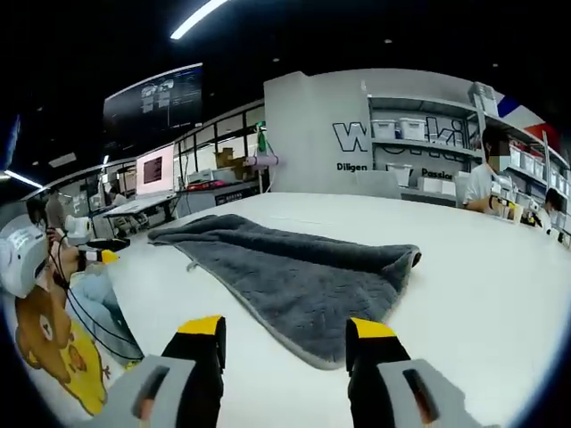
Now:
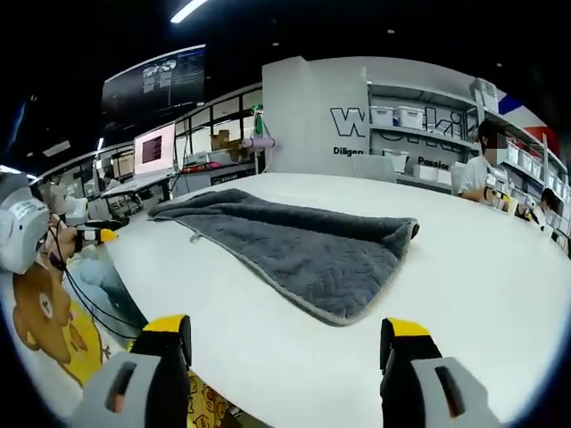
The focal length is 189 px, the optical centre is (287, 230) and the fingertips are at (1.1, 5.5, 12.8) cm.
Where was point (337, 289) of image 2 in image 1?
[328, 330]
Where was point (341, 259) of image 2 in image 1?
[335, 295]
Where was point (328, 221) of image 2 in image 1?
[325, 251]
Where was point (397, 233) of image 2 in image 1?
[397, 263]
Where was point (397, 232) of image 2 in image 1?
[397, 262]
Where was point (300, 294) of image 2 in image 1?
[288, 336]
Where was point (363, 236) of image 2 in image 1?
[361, 266]
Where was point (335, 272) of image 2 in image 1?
[327, 311]
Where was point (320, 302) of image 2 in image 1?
[309, 345]
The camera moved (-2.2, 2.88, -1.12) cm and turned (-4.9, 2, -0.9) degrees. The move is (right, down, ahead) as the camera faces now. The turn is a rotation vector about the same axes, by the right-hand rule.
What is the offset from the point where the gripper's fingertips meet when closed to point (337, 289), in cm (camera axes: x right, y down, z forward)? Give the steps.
In image 1: (328, 330)
Lens distortion: too large to triangulate
Estimated depth ≈ 21.4 cm
Right of the camera ≈ 6.1 cm
Down from the camera ≈ 7.2 cm
Offset = (right, down, depth) − fingertips = (6.1, 7.2, 21.4) − (1.1, 5.5, 12.8) = (5.0, 1.7, 8.6) cm
Between the fingers? no
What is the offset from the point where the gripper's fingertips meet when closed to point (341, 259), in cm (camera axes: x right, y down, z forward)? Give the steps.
In image 1: (335, 295)
Lens distortion: too large to triangulate
Estimated depth ≈ 27.8 cm
Right of the camera ≈ 8.3 cm
Down from the camera ≈ 4.4 cm
Offset = (right, down, depth) − fingertips = (8.3, 4.4, 27.8) − (1.1, 5.5, 12.8) = (7.2, -1.1, 15.0) cm
Between the fingers? no
